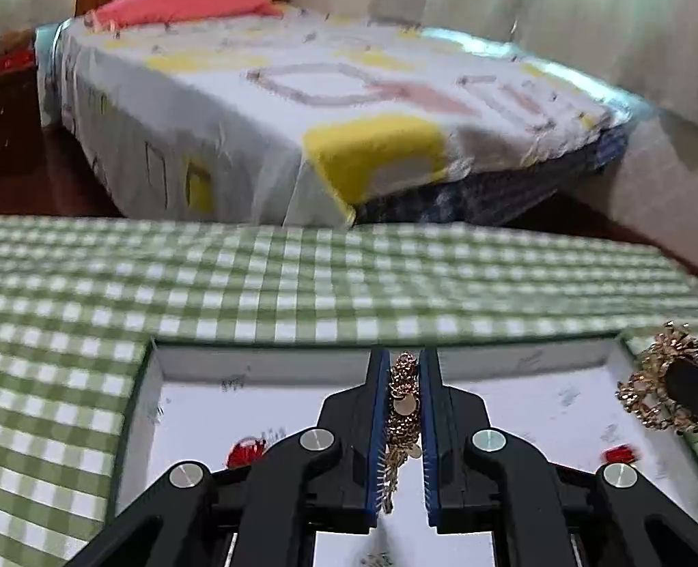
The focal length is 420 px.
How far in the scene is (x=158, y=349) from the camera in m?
0.23

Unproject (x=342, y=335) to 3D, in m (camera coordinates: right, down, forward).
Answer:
(-0.005, 0.035, 0.287)

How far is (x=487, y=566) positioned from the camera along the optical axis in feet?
0.56

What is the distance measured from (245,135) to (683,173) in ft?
5.12

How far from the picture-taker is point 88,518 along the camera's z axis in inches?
6.66

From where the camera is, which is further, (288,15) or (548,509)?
(288,15)

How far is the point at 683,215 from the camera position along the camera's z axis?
1.23 m

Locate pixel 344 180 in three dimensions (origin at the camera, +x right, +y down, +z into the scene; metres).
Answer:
(-0.006, -0.109, 0.439)

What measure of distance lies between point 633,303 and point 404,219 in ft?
0.99

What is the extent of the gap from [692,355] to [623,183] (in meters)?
1.61

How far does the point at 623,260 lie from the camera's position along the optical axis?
1.495 ft

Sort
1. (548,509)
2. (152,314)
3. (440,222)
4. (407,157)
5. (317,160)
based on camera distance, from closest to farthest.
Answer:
(548,509) < (152,314) < (317,160) < (407,157) < (440,222)

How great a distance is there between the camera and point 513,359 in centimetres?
26.7

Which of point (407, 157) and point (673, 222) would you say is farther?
point (673, 222)

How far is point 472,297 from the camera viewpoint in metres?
0.36

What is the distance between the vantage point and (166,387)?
24.4 cm

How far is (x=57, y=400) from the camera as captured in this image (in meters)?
0.22

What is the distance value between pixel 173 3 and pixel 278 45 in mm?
1072

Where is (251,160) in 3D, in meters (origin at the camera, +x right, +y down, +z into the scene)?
(-0.114, -0.139, 0.461)

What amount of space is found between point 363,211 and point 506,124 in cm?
42.1

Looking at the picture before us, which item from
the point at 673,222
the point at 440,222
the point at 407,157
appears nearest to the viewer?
the point at 407,157

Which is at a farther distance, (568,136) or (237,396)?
(568,136)

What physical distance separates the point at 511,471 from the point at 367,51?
3.575ft
